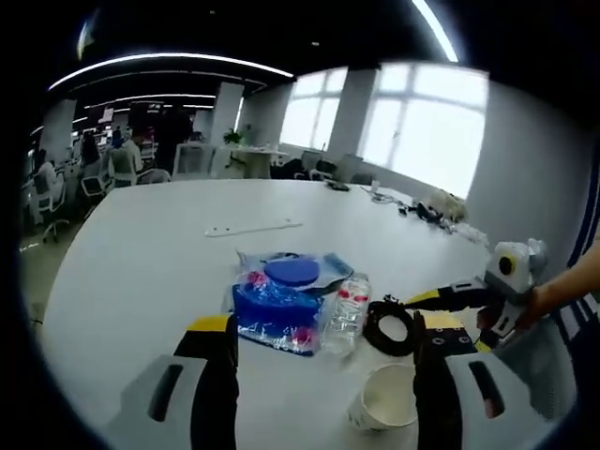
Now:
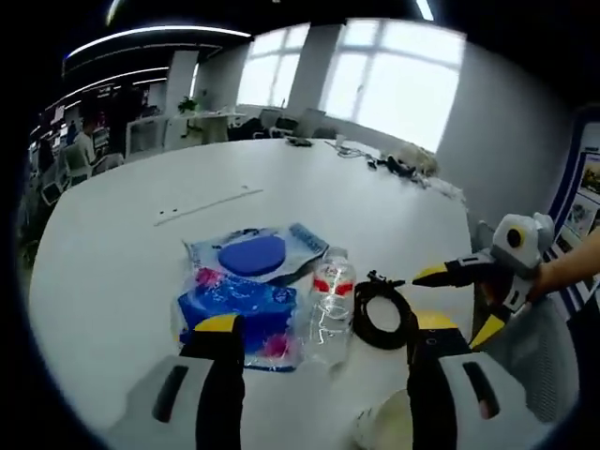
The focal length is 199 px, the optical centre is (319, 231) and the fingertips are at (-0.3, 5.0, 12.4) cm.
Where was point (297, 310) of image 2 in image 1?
[323, 309]
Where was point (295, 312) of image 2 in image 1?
[321, 310]
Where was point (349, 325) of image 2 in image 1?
[361, 327]
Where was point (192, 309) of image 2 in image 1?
[242, 297]
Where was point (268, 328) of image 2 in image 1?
[297, 320]
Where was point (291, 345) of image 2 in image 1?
[313, 336]
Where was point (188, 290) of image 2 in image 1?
[241, 283]
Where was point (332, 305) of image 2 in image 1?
[350, 308]
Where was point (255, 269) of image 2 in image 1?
[293, 281]
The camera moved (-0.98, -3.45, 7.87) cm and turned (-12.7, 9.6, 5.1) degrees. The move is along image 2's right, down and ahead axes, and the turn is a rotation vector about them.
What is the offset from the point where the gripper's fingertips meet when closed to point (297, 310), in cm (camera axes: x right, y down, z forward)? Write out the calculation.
Match in image 1: (323, 309)
Lens distortion: small
Without the rotation = (323, 309) rotated by (12.7, -9.6, -5.1) degrees = (295, 263)
Shift in y = 263 - 310 = -47 px
Pixels from centre = 263 - 231 = 32 px
Depth = (focal length · move down - pixels from centre · move ahead) / shift = (199 · (-3.45) - 32 · 7.87) / (-47) = (-686.55 - 251.84) / (-47) = -938.39 / (-47) = 20.0 cm
Right of the camera ≈ -2.4 cm
Down from the camera ≈ 8.5 cm
Offset = (right, down, depth) - fingertips = (-2.4, 8.5, 20.0) - (-0.3, 5.0, 12.4) = (-2.1, 3.5, 7.6) cm
If I closed now, would that point be between the fingertips? no
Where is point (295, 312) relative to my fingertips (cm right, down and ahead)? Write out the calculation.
Match in image 1: (321, 310)
Lens distortion: small
Without the rotation = (321, 310) rotated by (12.7, -9.6, -5.1) degrees = (293, 264)
Shift in y = 264 - 312 = -48 px
Pixels from centre = 264 - 231 = 33 px
Depth = (focal length · move down - pixels from centre · move ahead) / shift = (199 · (-3.45) - 33 · 7.87) / (-48) = (-686.55 - 259.71) / (-48) = -946.26 / (-48) = 19.7 cm
Right of the camera ≈ -2.6 cm
Down from the camera ≈ 8.6 cm
Offset = (right, down, depth) - fingertips = (-2.6, 8.6, 19.7) - (-0.3, 5.0, 12.4) = (-2.3, 3.6, 7.3) cm
If I closed now, would that point be between the fingertips? no
